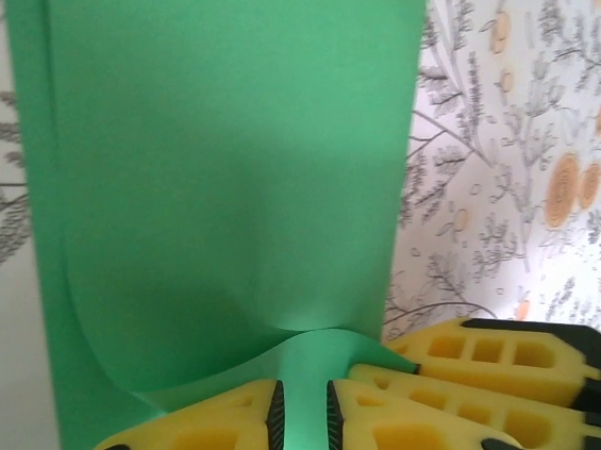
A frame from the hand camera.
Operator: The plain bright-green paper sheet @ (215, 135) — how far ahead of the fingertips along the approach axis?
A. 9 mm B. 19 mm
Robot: B
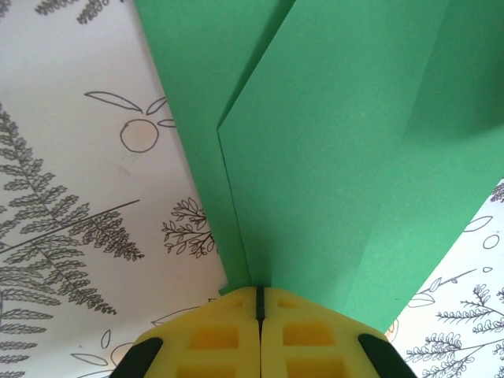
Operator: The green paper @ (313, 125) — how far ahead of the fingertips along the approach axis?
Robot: 6 mm
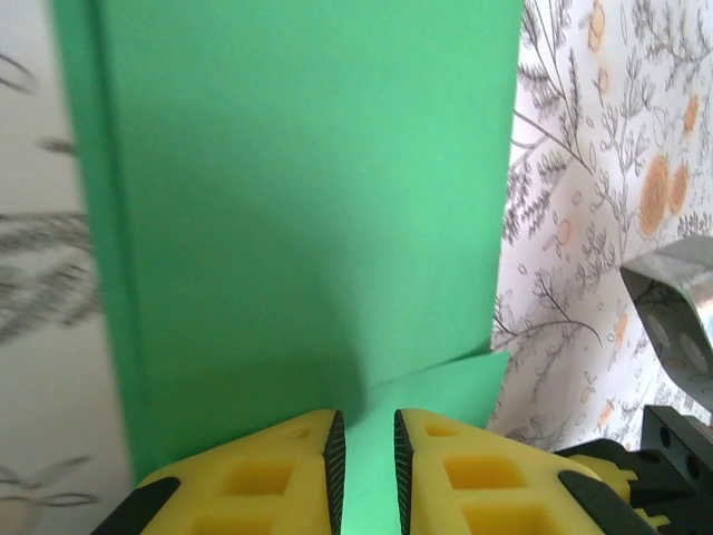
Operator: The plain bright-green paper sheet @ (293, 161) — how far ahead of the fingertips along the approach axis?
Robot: 7 mm
